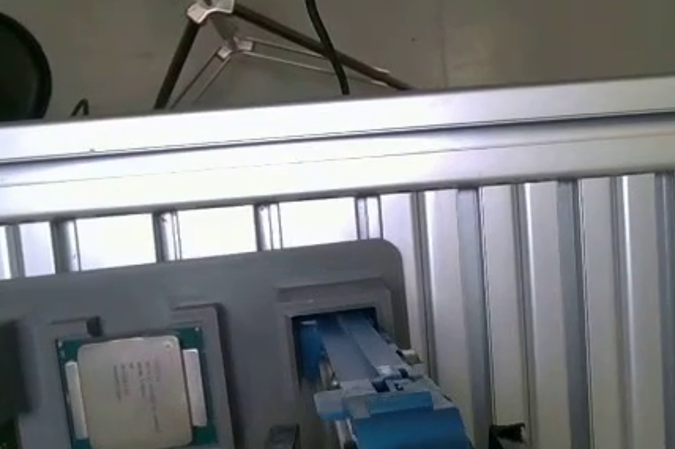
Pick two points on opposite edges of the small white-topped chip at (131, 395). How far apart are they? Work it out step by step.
Actual size: about 3.9 cm
Opposite edges: (82, 402), (187, 388)
Size in the image = sqrt((187 - 82)^2 + (402 - 388)^2) = 106 px
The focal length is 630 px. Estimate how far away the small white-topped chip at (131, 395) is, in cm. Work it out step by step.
Depth = focal length * actual size / size in the image = 630 * 3.9 / 106 = 23.2 cm
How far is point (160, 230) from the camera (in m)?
0.252
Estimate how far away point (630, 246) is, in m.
0.262
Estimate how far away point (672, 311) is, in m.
0.264
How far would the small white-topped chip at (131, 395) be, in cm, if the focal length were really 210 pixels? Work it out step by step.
Depth = focal length * actual size / size in the image = 210 * 3.9 / 106 = 7.7 cm
